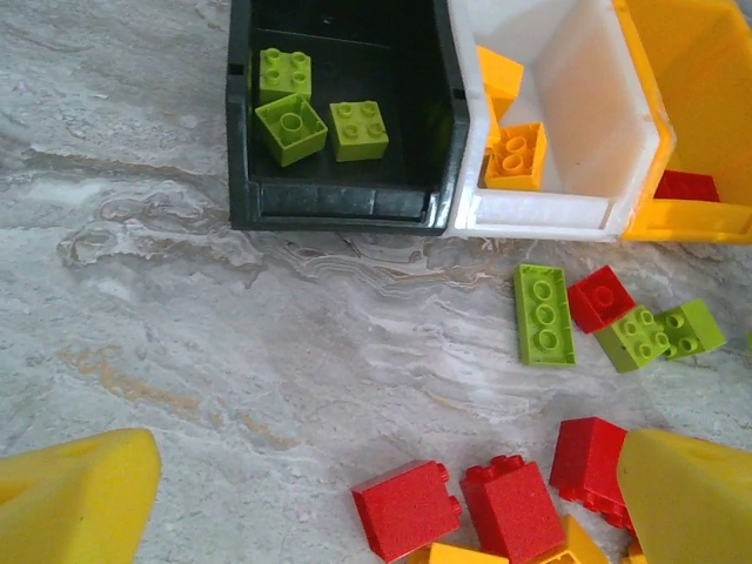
Which way, up or down in its own camera frame, should the end effector shift to point directly at the black container at (384,52)? Answer: up
Alignment to the red lego at (512,511), two components please: lateral and vertical. I need it in cm. Use signs: + is right and up. Answer: [+6.1, -12.2]
Should the arm shift up or down, in the image from its camera, to be aimed at the orange-yellow container at (690,46)? Answer: up
how far do my fingers have to go to hit the white container at (581,82), each way
I need it in cm. Count right and up and forward as positive. Answer: [+13.5, +6.0, +28.2]
How far is it, along the gripper's heading, from the fingertips to the orange-yellow container at (690,46) (cm)? Answer: 34.9
